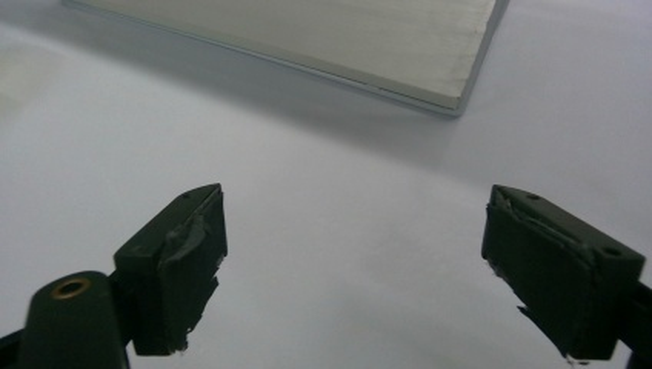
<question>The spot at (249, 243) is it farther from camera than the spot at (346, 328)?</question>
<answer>Yes.</answer>
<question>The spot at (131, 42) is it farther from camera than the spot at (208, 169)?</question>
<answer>Yes.</answer>
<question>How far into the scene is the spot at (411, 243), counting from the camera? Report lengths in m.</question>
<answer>Approximately 0.173 m.</answer>
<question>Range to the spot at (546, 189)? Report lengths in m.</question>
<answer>Approximately 0.182 m.</answer>
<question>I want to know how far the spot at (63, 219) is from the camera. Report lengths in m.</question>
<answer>Approximately 0.196 m.</answer>
